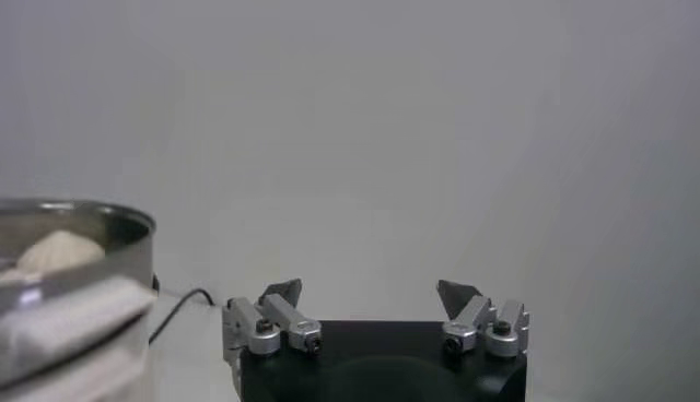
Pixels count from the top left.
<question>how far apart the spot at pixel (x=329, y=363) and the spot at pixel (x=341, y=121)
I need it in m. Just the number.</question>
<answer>0.427</answer>
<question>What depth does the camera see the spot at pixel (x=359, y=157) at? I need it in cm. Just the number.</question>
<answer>52.5</answer>
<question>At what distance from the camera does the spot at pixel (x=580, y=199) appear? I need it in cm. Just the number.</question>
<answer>44.7</answer>
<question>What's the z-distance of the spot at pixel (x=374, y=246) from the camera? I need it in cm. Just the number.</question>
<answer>53.9</answer>
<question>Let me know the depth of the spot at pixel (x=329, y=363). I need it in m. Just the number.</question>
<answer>0.136</answer>
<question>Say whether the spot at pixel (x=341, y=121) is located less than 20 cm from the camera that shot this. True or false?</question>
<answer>False.</answer>
